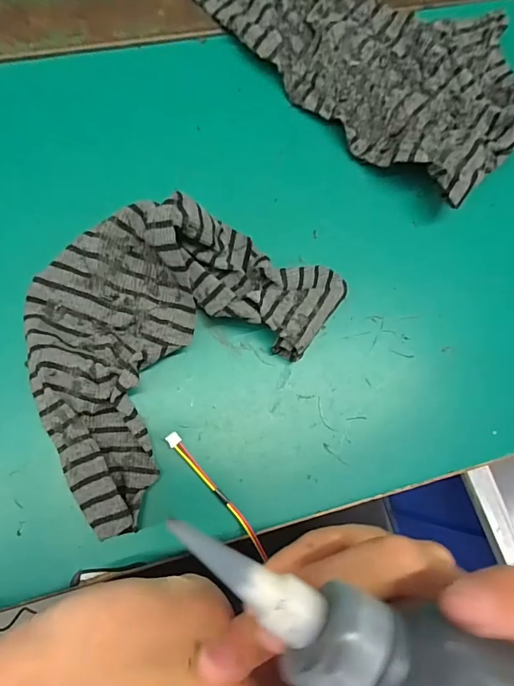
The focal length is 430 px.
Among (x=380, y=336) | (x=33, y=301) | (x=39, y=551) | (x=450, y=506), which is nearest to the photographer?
(x=39, y=551)

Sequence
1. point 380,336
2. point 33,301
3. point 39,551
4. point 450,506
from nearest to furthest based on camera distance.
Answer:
point 39,551 → point 33,301 → point 380,336 → point 450,506

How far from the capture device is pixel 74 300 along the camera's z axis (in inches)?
9.22

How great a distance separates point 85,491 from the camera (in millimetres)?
209

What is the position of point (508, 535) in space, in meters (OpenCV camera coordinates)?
(0.384, 0.301, 0.660)

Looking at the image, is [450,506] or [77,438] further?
[450,506]

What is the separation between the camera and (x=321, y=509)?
0.245 metres

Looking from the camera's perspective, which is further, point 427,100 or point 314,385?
point 427,100

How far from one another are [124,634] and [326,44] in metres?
0.344

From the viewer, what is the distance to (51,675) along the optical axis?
116 mm

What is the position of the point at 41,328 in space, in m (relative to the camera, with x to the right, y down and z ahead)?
(-0.117, -0.006, 0.227)

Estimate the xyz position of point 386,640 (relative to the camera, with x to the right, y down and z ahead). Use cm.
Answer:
(3.0, 7.0, 9.3)

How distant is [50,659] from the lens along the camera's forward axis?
0.391 feet

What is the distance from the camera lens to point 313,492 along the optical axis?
0.245m

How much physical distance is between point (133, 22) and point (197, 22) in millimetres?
39

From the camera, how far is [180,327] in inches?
9.51

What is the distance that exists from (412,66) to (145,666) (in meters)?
0.357

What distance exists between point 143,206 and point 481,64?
0.808 feet

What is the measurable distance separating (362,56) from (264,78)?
0.061 meters

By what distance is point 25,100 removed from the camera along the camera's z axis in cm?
27.2

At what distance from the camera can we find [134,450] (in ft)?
0.727

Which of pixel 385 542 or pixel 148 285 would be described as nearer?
pixel 385 542

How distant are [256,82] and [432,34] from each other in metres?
0.111
